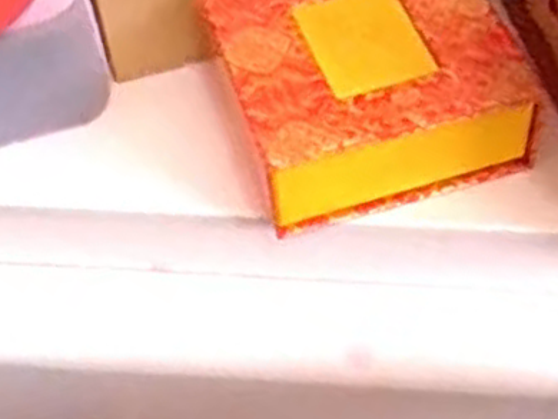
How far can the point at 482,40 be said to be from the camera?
0.280 meters

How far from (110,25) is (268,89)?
66 mm

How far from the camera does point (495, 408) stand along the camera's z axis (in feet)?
1.003

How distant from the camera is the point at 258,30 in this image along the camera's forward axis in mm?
288

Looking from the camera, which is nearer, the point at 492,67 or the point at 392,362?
the point at 492,67

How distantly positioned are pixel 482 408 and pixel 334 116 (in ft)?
0.352

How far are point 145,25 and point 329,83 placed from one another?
0.236 ft

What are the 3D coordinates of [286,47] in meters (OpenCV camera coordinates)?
(0.002, -0.045, 0.283)

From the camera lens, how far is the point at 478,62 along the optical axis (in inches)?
10.80

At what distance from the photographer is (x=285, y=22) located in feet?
0.951

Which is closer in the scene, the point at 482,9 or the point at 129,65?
the point at 482,9

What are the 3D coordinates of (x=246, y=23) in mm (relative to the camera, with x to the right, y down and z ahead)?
(-9, -53, 290)

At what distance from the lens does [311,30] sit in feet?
0.939

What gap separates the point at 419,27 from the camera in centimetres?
28.5

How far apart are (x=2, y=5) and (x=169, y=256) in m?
0.087

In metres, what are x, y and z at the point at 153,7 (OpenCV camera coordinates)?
(-0.038, -0.061, 0.310)

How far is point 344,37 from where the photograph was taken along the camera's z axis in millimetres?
283

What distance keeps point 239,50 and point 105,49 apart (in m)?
0.051

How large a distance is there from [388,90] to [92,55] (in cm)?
9.1

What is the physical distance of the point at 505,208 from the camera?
28.8cm
